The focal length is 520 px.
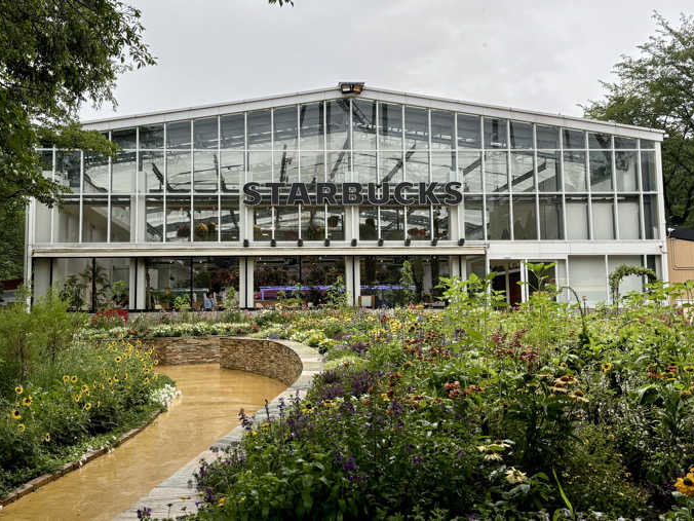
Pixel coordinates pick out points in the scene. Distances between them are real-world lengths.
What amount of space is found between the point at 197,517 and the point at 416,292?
18145 mm

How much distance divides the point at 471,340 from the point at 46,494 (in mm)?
3954

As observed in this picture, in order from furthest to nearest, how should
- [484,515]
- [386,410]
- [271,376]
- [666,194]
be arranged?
[666,194] > [271,376] > [386,410] > [484,515]

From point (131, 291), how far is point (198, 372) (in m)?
9.16

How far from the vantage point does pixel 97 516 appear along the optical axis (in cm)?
421

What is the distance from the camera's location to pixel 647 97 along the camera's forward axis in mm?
26067

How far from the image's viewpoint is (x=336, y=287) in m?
18.3

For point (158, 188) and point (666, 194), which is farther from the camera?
point (666, 194)

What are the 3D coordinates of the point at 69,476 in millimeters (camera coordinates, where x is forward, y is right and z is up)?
(5180, -2707, -2102)

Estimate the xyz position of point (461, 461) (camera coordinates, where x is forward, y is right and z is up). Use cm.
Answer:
(258, 57, -99)

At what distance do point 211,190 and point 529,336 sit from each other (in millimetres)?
17259

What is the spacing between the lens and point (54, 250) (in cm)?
1957

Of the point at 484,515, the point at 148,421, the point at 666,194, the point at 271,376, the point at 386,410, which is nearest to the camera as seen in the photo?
the point at 484,515

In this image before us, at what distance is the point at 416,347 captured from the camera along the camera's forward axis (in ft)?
15.1

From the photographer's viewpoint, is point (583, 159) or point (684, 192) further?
point (684, 192)

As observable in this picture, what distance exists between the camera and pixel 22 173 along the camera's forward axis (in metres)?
6.93

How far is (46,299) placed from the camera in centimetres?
780

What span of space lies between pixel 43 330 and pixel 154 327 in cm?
811

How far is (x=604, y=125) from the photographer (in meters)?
20.7

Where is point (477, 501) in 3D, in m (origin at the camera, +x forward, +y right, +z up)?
(2.59, 0.65, -1.20)

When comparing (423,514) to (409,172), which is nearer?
(423,514)

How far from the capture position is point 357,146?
2096 cm

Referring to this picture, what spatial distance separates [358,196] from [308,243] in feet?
8.71
